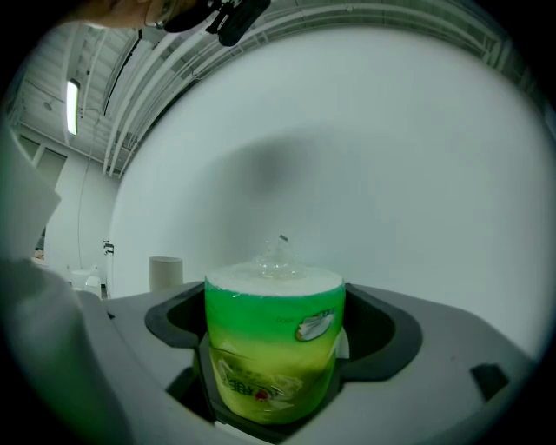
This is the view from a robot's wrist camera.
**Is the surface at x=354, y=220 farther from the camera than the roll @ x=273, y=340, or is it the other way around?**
The surface at x=354, y=220.

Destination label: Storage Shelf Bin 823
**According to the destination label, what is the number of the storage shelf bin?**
Bin 823

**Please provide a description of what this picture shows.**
A wide-angle view shows a green and yellow plastic-wrapped cylindrical package between the jaws of a gripper, with a white wall, a white cylinder and a ceiling with pipes in the background.

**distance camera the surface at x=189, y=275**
18.9 cm.

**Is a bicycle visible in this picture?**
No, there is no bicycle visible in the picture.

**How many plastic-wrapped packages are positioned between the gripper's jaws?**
One package

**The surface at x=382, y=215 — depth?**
10.6 cm.

